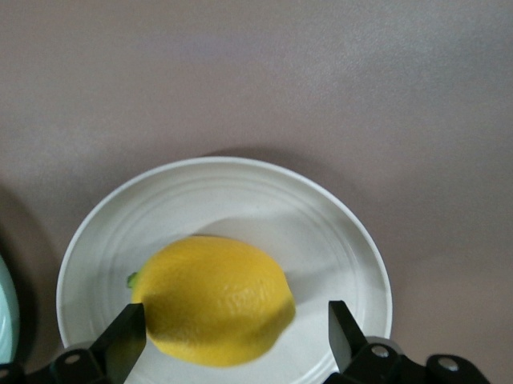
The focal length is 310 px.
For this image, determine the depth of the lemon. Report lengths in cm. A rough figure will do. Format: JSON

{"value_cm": 13}

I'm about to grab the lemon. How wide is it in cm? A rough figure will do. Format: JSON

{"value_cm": 7}

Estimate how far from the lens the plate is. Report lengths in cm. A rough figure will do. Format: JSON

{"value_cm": 18}

